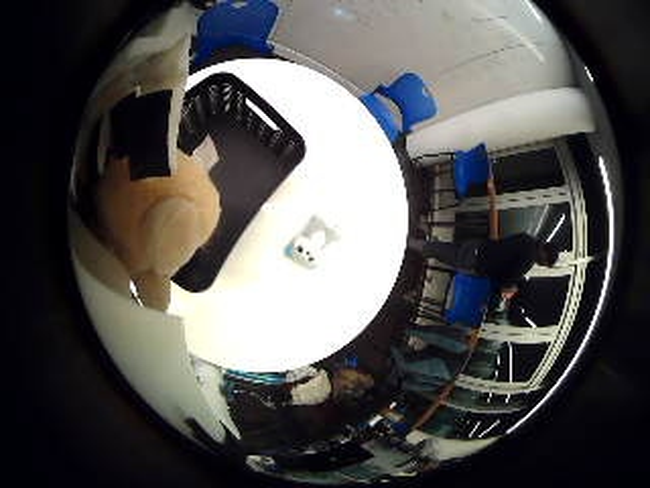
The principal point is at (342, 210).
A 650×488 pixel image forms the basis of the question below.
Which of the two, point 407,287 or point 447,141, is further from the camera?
point 407,287

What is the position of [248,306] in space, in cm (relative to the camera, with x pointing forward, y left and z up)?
(31.2, 24.9, -25.8)

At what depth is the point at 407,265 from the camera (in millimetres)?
1890

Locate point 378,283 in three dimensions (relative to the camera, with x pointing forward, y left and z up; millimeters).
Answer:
(561, -137, -304)

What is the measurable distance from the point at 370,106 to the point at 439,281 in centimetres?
262.1

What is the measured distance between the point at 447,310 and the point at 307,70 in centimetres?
196.1

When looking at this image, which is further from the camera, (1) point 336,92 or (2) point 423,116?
(2) point 423,116

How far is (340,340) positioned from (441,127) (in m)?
2.308

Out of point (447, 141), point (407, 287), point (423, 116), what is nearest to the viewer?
point (423, 116)

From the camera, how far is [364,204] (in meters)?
0.552

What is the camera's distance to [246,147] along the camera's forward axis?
0.349 m

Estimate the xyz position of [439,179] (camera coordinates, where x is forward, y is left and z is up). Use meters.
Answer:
(2.652, -1.849, 0.519)

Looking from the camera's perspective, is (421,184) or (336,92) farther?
(421,184)

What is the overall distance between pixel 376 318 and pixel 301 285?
159.0 cm

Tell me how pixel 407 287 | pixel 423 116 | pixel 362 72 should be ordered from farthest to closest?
1. pixel 407 287
2. pixel 362 72
3. pixel 423 116

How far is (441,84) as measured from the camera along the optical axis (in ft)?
3.962

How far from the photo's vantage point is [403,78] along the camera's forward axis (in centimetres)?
99.0

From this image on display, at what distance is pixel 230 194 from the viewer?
0.318 meters

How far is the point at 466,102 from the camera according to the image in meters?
1.260

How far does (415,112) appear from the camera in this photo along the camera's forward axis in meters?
1.114

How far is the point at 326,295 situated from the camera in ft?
1.434

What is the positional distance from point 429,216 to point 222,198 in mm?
2742

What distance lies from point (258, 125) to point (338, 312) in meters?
0.600
